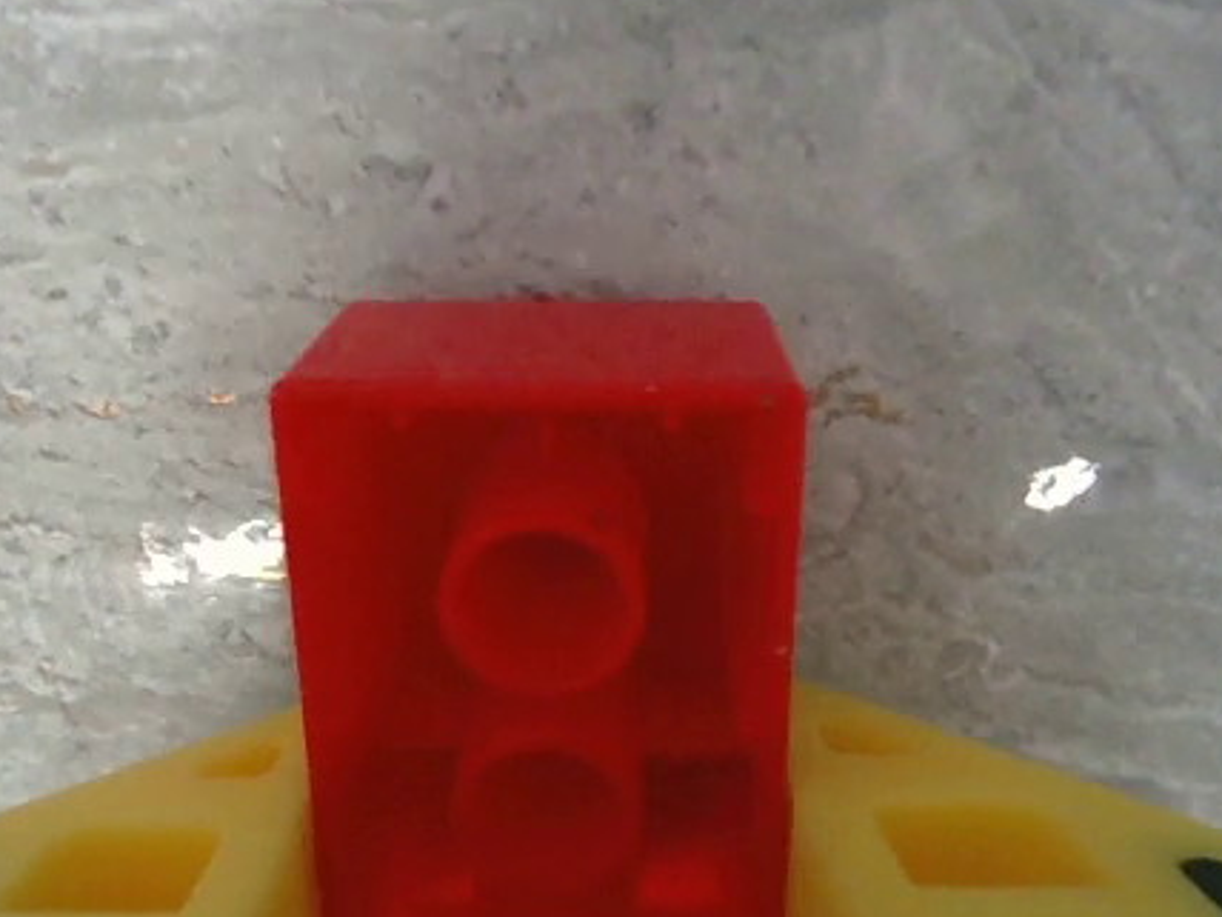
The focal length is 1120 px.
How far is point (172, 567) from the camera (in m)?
0.100
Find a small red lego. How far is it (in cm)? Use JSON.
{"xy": [546, 495], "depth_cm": 6.5}
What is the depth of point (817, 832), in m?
0.068
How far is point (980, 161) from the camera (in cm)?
8.2
